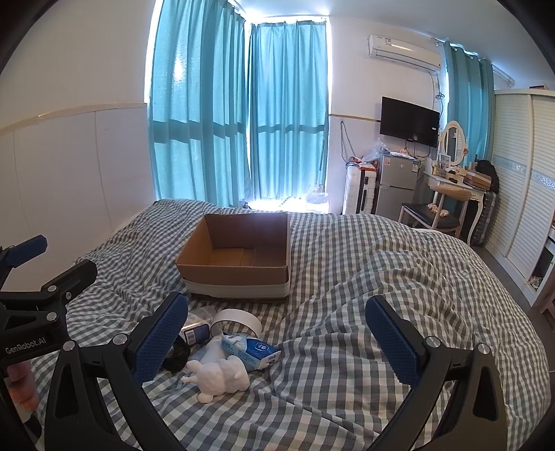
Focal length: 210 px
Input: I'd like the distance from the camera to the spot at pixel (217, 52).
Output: about 128.7 centimetres
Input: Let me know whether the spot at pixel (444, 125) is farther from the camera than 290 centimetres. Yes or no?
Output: no
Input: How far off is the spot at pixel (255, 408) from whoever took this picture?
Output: about 17.4 centimetres
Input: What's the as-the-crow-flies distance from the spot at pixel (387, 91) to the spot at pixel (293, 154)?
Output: about 136.3 centimetres
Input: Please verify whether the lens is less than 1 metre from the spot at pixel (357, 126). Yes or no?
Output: no
